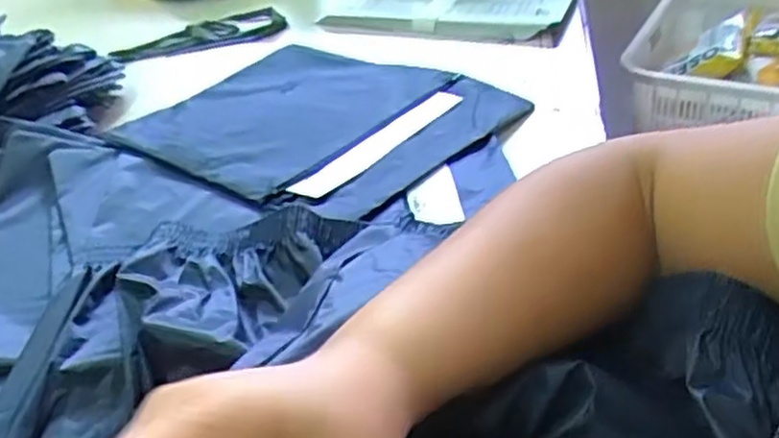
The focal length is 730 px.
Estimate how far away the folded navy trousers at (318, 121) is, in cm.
73.2
